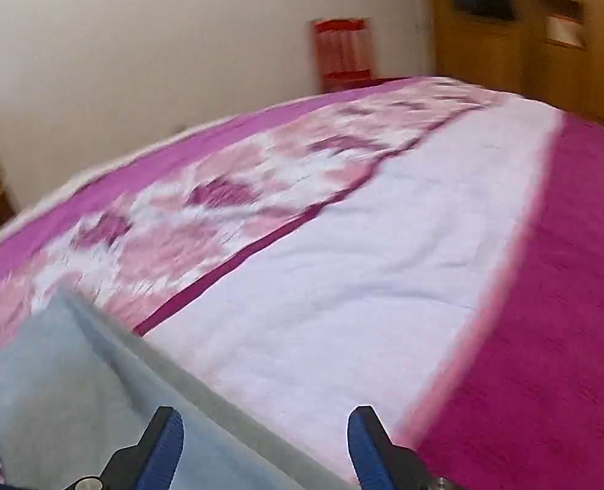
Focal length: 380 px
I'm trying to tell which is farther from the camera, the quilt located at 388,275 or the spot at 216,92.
The spot at 216,92.

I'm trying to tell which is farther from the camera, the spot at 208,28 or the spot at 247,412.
The spot at 208,28.

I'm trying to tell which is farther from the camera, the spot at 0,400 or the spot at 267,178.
The spot at 267,178.

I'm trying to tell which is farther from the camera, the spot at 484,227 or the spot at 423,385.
The spot at 484,227.

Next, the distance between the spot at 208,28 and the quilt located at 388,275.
1745 mm.

